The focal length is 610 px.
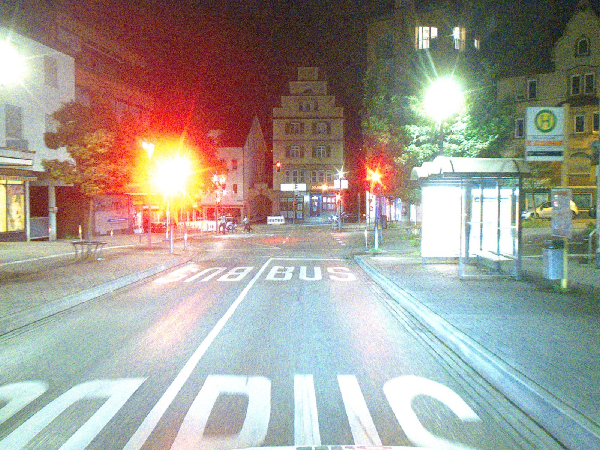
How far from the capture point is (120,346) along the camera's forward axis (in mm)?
7384

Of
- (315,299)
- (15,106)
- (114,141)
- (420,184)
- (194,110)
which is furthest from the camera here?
(194,110)

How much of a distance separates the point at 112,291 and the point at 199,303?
326 centimetres

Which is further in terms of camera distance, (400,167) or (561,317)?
(400,167)

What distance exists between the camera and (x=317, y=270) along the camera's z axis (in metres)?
17.3

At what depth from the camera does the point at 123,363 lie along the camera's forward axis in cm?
648

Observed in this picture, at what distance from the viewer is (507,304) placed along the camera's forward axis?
372 inches

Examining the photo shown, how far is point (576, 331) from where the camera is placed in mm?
7280

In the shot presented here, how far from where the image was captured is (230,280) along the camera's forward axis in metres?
14.6

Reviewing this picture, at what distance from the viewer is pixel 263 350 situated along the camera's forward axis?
6926 mm

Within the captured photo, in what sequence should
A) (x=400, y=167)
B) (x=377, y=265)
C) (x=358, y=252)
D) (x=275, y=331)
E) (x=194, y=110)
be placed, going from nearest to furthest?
1. (x=275, y=331)
2. (x=377, y=265)
3. (x=400, y=167)
4. (x=358, y=252)
5. (x=194, y=110)

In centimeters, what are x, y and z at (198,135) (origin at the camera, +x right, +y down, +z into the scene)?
(-899, -753, 5382)

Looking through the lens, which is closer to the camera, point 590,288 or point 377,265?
point 590,288

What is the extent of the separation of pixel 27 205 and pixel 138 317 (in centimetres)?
2466

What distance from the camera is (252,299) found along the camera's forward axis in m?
11.3

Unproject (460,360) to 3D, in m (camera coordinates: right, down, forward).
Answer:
(1.76, 1.42, 6.62)

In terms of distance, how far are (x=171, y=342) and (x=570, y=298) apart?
6.81 m

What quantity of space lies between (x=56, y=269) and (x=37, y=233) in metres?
18.9

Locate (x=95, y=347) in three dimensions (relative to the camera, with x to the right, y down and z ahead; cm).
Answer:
(-243, 138, 726)

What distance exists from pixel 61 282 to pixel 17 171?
1883 centimetres

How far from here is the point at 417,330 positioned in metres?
8.41

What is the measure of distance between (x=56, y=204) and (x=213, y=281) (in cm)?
2425

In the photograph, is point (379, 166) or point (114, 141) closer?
point (114, 141)
